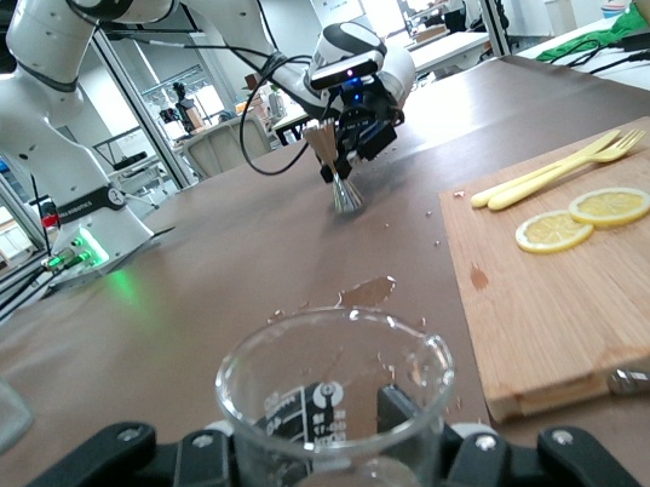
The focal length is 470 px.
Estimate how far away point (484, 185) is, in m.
0.50
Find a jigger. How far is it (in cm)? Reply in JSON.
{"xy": [321, 136], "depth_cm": 63.8}
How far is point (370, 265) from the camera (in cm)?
47.6
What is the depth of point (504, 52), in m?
1.47
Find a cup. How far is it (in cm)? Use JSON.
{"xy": [310, 390], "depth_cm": 14.0}
